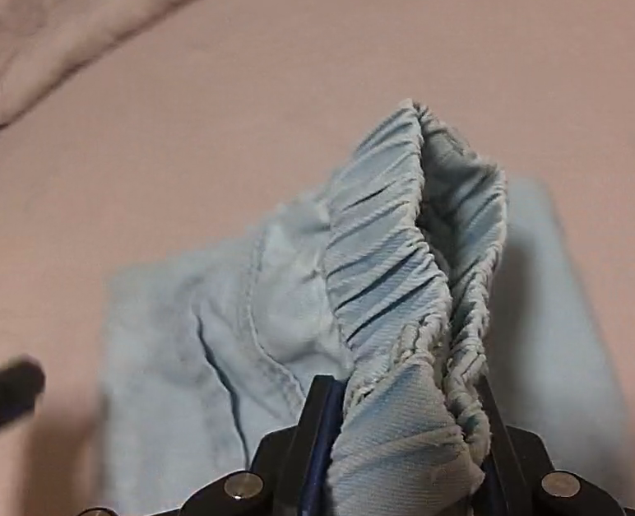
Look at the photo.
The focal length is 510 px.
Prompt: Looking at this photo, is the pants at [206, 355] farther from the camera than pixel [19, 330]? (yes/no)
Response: no

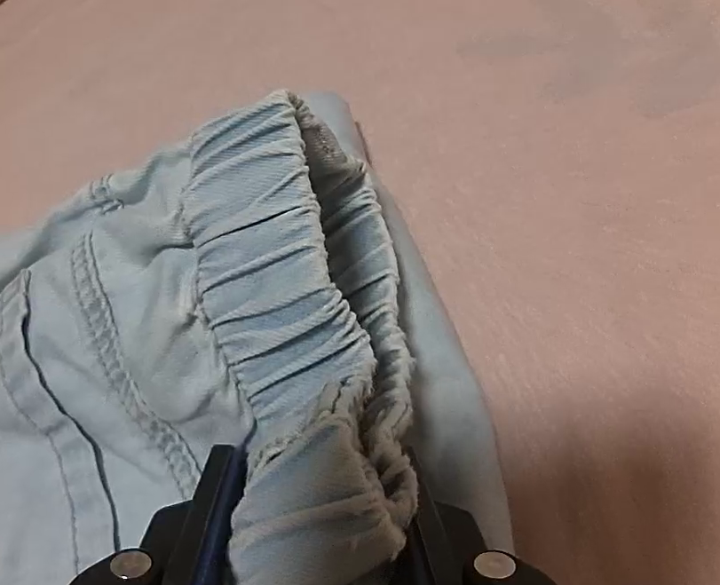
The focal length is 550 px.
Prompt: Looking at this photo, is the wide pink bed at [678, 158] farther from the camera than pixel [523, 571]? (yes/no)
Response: yes

